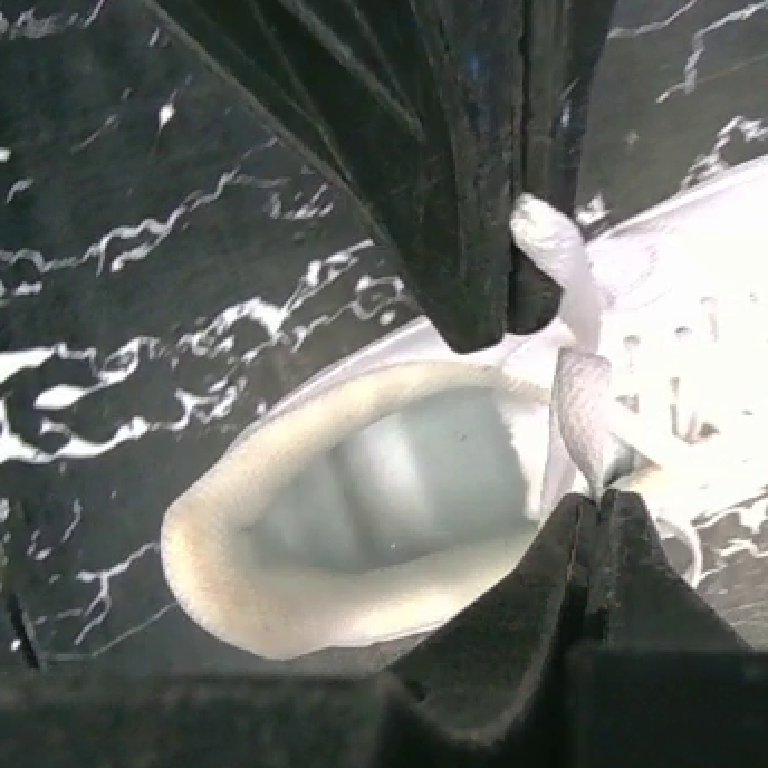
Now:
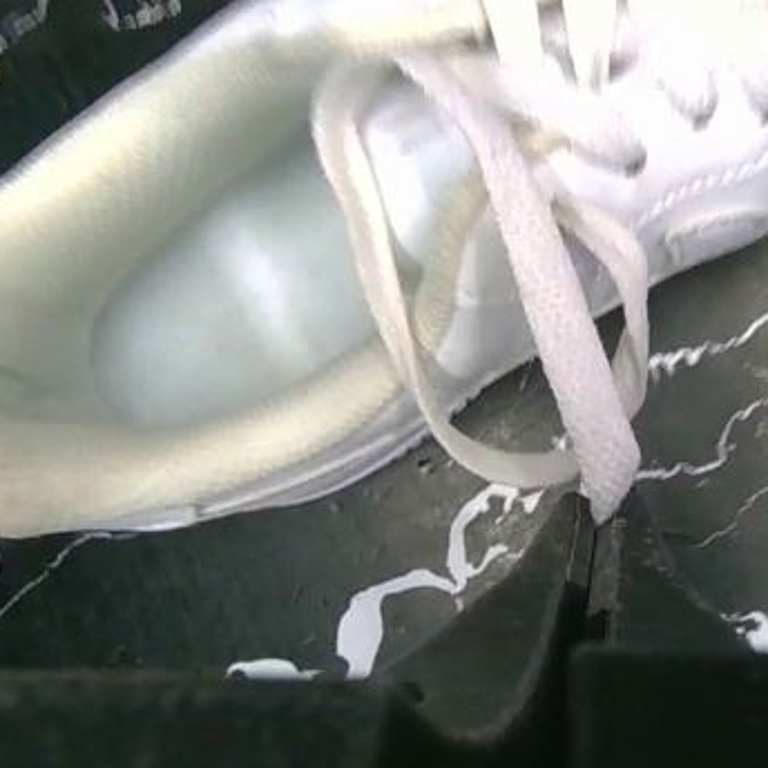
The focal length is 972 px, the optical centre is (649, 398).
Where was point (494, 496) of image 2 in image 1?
hidden
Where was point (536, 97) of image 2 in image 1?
[663, 444]
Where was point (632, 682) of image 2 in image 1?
on the gripper
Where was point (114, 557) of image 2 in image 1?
hidden
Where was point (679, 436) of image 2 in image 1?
hidden
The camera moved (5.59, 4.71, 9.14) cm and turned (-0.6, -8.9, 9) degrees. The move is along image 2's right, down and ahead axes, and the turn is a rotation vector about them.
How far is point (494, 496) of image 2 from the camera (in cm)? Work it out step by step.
Match in image 1: hidden, so can't triangulate
Depth ≈ 24.5 cm
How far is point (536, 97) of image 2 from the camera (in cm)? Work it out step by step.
Match in image 1: (663, 444)
Lens distortion: small
With the camera's turn undone = (663, 444) rotated by (0.6, 8.9, -9) degrees = (821, 420)
Shift in y = 420 − 97 = 323 px
Pixels from centre = 420 − 398 = 22 px
Depth = (focal length × move down − pixels from centre × move ahead) / shift = (972 × 4.71 − 22 × 9.14) / 323 = (4578.12 − 201.08) / 323 = 4377.04 / 323 = 13.6 cm
